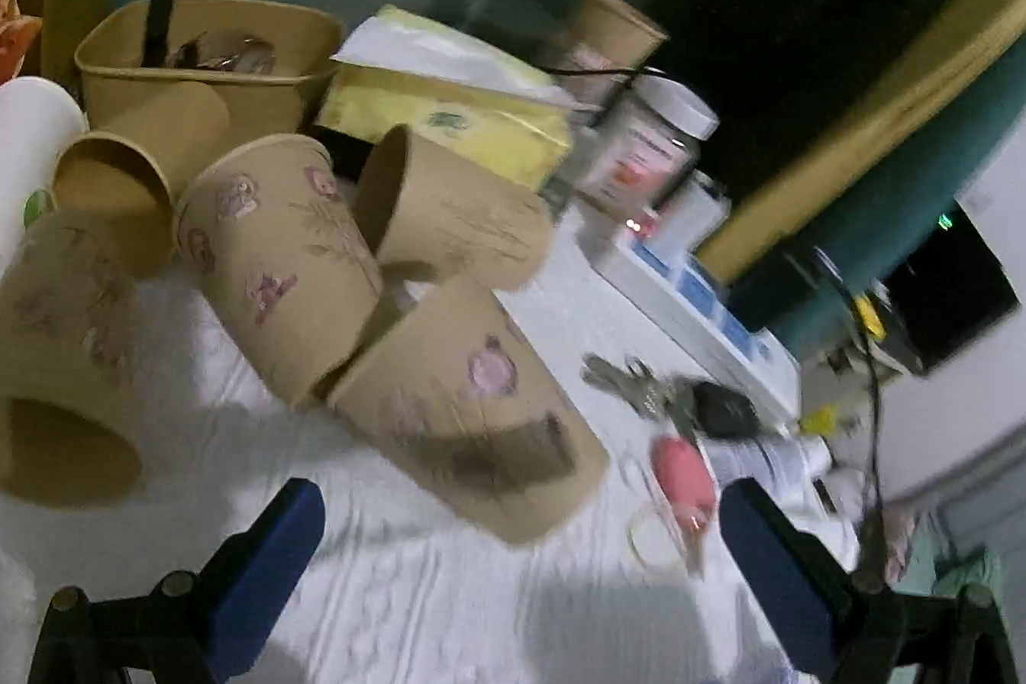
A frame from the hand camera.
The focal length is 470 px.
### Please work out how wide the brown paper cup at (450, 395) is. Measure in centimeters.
Roughly 6 cm.

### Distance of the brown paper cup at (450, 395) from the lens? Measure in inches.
Roughly 6 in.

